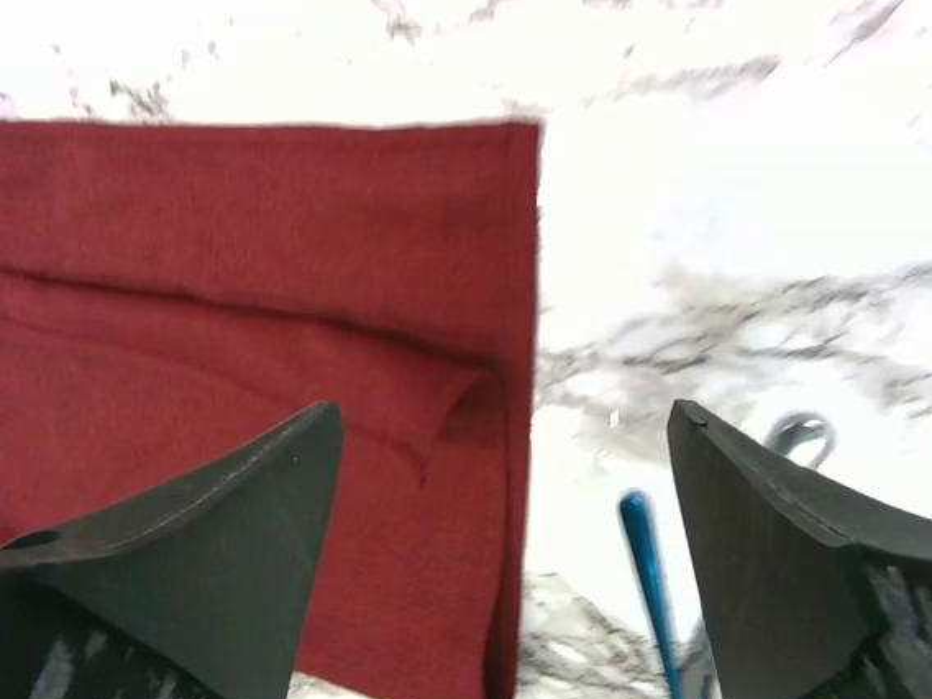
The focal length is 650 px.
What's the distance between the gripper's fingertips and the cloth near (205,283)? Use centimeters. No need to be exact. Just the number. 21
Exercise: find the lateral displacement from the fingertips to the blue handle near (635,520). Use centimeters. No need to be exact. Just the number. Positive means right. +5
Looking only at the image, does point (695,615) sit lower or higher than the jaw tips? lower
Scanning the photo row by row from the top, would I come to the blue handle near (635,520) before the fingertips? no
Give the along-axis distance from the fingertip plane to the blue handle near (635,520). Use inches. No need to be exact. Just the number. 1
